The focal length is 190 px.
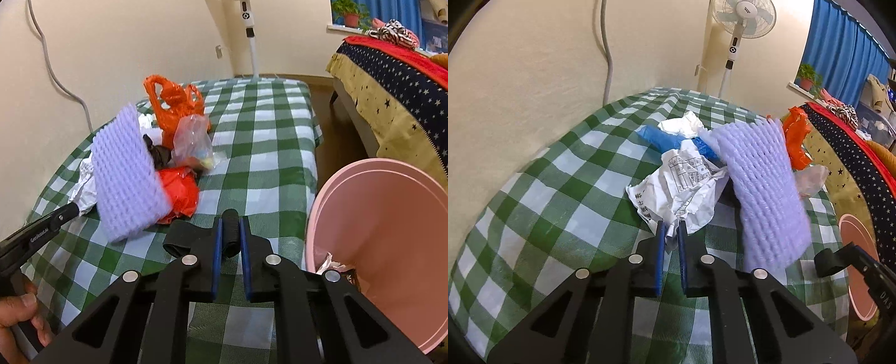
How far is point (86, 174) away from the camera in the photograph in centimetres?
21.5

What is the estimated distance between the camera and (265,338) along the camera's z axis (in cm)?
9.3

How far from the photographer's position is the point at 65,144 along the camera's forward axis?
1.054ft

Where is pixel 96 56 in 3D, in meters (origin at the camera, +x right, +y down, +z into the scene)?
(-0.332, -0.316, 0.334)

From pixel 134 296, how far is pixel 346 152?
0.898 metres

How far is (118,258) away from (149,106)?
1.298ft

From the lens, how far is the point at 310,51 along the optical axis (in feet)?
3.470

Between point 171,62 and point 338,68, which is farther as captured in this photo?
point 338,68

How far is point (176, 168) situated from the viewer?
0.213 meters

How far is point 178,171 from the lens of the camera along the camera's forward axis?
0.206 meters

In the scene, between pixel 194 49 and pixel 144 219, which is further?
pixel 194 49

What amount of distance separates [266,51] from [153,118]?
120.9cm

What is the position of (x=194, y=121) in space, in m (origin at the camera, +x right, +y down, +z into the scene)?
(-0.028, -0.057, 0.176)

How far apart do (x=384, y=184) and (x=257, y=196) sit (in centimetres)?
19.4

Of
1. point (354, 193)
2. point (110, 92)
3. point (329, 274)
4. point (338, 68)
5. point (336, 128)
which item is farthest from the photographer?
point (336, 128)

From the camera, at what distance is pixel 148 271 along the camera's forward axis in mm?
152

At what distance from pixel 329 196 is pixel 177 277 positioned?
7.21 inches

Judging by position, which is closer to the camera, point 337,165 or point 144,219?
point 144,219

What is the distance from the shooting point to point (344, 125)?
85.4 cm

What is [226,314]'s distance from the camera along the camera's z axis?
0.114 metres

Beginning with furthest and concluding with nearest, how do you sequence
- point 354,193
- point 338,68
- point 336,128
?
1. point 336,128
2. point 338,68
3. point 354,193

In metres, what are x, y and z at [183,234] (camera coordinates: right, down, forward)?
(-0.030, 0.039, 0.137)

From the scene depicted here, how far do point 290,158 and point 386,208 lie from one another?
0.627ft
